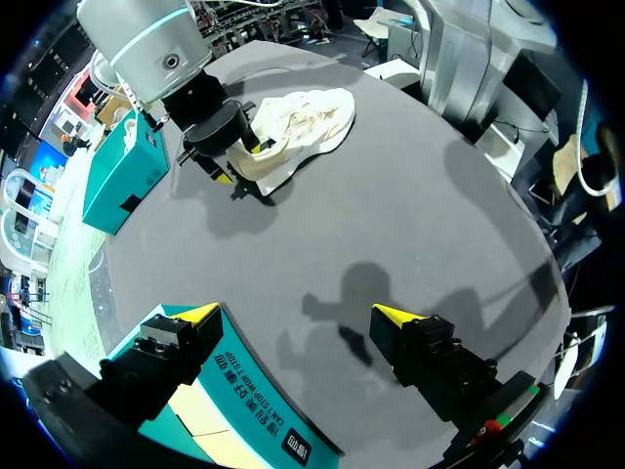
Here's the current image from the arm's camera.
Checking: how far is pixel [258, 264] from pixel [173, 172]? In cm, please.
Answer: About 36.7 centimeters, straight-line.
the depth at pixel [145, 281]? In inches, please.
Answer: The camera is 14.7 inches from pixel [145, 281].
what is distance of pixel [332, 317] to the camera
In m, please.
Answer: It's roughly 0.289 meters from the lens.
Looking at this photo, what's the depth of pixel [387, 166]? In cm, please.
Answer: Its depth is about 34.3 centimeters.
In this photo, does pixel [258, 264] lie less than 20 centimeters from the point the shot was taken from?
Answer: No.
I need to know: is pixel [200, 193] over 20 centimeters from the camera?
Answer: Yes.
